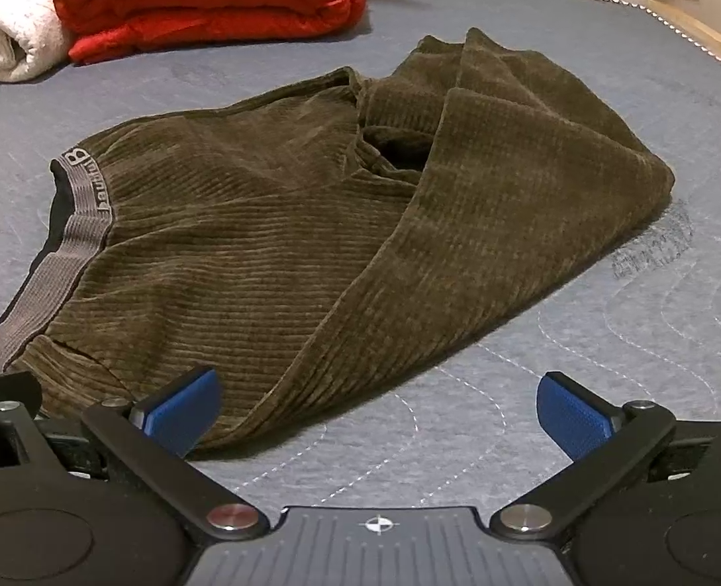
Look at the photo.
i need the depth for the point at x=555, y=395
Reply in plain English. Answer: Along the camera's viewing axis, the point at x=555, y=395 is 123 millimetres out.
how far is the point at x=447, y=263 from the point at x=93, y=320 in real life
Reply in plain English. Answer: The distance from the point at x=93, y=320 to the point at x=447, y=263 is 263 millimetres.
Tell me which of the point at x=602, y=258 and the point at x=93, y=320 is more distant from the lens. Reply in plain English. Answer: Checking the point at x=602, y=258 against the point at x=93, y=320, the farther from the camera turns out to be the point at x=602, y=258.
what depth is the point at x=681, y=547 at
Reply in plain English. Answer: The estimated depth of the point at x=681, y=547 from the camera is 46 millimetres.
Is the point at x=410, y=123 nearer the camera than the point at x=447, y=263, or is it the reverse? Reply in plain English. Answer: Of the two, the point at x=410, y=123 and the point at x=447, y=263, the one nearest the camera is the point at x=447, y=263.
